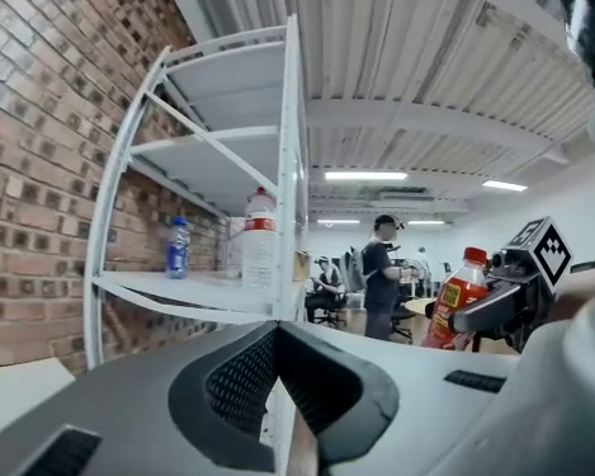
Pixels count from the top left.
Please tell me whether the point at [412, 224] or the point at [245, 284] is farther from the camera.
point at [412, 224]
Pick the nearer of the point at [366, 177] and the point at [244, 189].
point at [244, 189]
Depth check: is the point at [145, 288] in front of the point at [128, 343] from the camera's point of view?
Yes.
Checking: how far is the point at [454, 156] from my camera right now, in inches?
112.3
